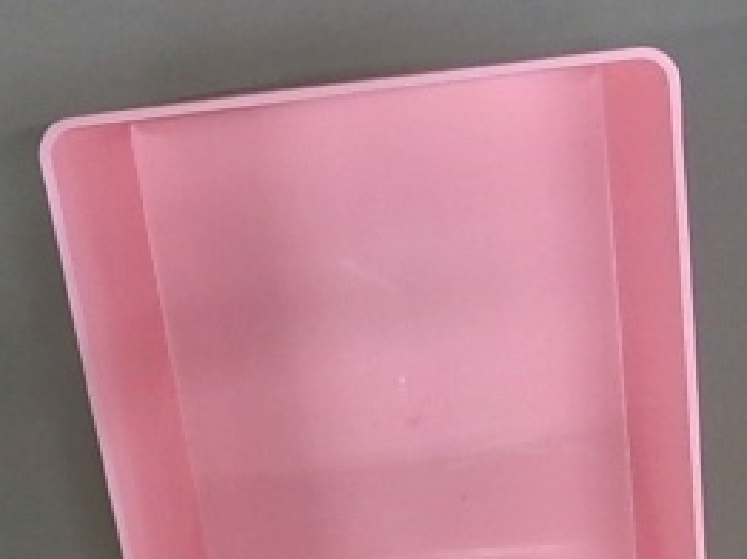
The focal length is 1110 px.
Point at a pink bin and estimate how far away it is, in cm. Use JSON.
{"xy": [406, 412], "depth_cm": 54.6}
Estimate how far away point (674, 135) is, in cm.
41.3
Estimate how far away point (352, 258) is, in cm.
52.5
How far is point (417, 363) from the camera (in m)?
0.54
